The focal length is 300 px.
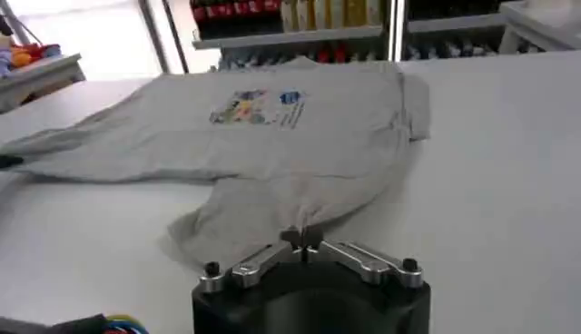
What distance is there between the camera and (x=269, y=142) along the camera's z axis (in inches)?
15.80

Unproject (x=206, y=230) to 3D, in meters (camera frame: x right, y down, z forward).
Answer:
(-0.079, 0.051, 0.270)

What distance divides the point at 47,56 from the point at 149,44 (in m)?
1.07

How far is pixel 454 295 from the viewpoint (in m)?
0.20

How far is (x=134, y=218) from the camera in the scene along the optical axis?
1.019ft

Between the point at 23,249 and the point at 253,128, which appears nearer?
the point at 23,249

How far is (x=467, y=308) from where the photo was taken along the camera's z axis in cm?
19.3

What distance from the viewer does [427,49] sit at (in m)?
1.36

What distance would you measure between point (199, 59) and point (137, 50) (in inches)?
20.54

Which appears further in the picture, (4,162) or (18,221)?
(4,162)

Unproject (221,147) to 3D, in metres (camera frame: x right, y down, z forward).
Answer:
(-0.097, -0.034, 0.403)

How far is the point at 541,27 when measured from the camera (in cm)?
73.9

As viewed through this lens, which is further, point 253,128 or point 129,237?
point 253,128

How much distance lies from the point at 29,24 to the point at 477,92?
318.3 centimetres

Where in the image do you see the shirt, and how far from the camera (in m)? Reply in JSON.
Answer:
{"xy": [273, 136], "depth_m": 0.415}

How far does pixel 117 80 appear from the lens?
2.552 ft

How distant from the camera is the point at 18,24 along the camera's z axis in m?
2.37

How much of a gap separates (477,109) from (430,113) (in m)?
0.06
